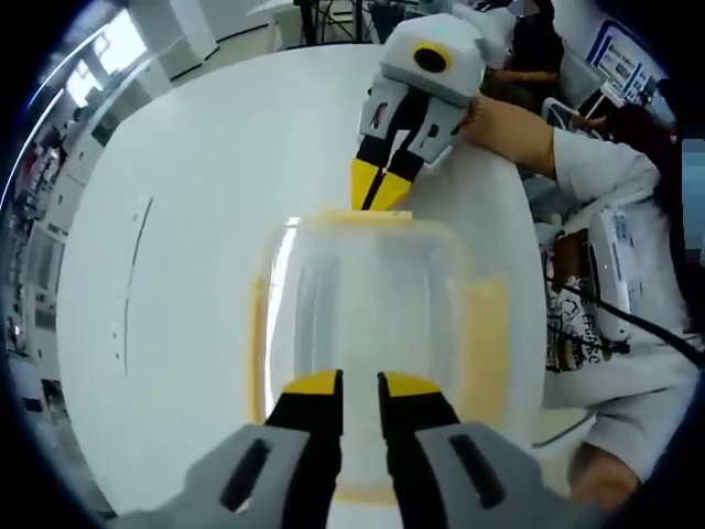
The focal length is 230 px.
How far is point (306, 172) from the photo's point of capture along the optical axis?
0.256 meters

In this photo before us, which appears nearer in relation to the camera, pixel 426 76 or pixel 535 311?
pixel 426 76

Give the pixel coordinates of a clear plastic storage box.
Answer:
(364, 309)

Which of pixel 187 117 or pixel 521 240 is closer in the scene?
pixel 521 240

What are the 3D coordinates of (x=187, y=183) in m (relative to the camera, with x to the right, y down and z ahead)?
(-0.255, -0.120, 0.264)

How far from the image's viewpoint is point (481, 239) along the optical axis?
0.227 meters

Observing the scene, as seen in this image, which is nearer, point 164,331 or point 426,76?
point 426,76

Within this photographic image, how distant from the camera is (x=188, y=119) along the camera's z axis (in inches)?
12.52

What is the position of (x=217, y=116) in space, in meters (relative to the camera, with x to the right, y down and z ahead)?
(-0.261, -0.273, 0.308)

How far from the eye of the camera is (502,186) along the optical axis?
0.247 m

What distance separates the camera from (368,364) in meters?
0.197

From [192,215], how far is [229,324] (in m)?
0.159

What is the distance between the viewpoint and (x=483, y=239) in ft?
0.746

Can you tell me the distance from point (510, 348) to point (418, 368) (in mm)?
105

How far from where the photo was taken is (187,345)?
20.2 cm

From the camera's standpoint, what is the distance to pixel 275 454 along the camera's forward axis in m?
0.043

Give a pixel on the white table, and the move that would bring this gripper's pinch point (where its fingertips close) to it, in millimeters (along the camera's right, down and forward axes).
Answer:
(187, 254), offset (-209, -62, 108)

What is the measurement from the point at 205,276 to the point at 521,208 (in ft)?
1.286

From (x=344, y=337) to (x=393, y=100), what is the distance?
0.682ft
